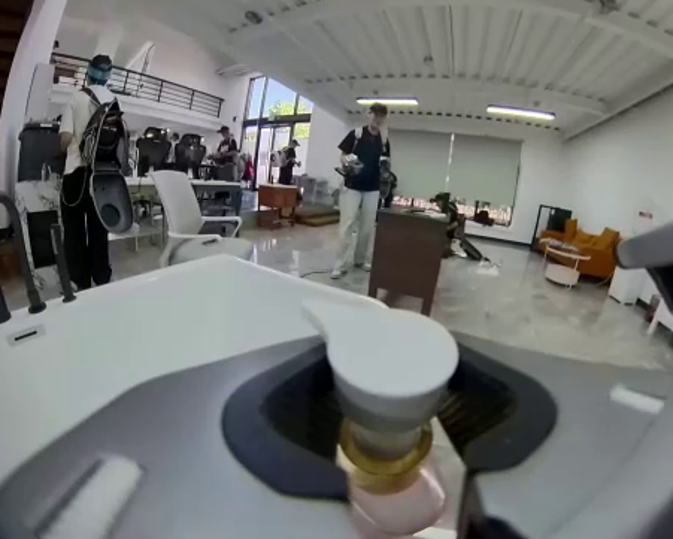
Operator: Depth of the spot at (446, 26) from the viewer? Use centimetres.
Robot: 132.1 cm or so.
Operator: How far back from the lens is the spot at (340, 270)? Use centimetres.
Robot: It's about 221.0 cm away.
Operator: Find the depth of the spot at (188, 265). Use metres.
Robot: The camera is 0.779 m from the spot at (188, 265).
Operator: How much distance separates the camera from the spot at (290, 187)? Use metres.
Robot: About 3.653 m from the camera.
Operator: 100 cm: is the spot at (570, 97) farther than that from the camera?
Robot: Yes
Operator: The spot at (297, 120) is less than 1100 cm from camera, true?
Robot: Yes
